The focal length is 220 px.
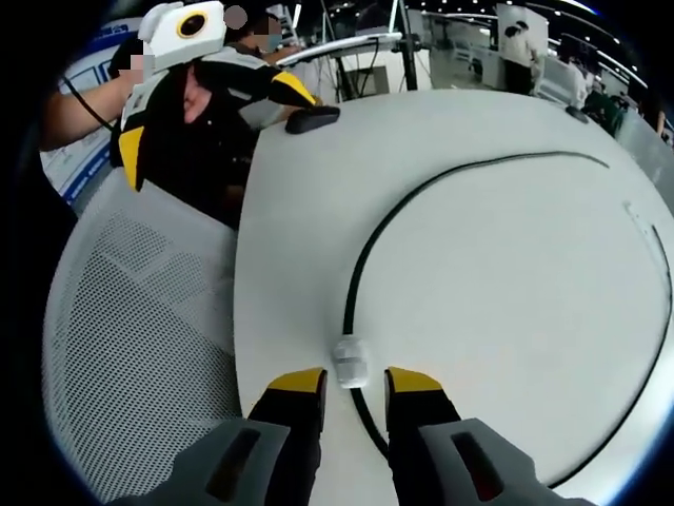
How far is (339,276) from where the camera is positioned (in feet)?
0.57

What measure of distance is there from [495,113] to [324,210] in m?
0.41

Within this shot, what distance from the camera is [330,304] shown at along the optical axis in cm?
16.3

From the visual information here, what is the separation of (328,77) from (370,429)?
67.87 inches

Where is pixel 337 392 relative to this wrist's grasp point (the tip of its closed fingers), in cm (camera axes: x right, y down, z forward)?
(-1.0, 2.3, 0.2)

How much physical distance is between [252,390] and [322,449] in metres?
0.07

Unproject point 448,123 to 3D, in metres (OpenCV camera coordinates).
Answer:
(0.160, -0.219, 0.278)

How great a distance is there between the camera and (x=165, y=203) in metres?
0.18

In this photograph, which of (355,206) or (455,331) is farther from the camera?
(355,206)

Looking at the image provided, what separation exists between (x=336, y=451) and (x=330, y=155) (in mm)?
313

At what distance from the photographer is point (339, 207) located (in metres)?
0.21

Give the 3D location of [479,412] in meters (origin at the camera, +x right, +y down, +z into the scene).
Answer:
(0.084, 0.096, 0.099)

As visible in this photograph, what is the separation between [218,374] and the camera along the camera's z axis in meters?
0.16

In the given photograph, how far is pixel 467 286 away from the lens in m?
0.15

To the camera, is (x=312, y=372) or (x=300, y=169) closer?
(x=312, y=372)

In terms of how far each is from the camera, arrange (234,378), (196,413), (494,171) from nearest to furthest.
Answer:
1. (196,413)
2. (234,378)
3. (494,171)

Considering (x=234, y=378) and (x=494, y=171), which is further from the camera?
(x=494, y=171)

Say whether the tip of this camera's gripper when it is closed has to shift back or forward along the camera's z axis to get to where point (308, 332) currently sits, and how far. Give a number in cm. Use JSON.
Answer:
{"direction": "forward", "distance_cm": 2.8}

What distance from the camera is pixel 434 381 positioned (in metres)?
0.08

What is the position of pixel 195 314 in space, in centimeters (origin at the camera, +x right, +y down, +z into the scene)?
(-14.8, 5.1, 17.7)

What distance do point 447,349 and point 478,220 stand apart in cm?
11.8

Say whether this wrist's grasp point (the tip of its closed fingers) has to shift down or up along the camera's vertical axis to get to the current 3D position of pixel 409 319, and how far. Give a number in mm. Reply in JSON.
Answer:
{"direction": "up", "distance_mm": 22}

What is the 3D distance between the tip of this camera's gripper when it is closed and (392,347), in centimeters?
2.9

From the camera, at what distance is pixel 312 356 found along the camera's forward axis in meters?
0.14

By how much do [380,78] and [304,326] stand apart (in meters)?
2.28

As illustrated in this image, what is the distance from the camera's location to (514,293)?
13.4cm

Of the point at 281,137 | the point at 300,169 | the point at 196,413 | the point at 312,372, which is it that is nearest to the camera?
the point at 312,372
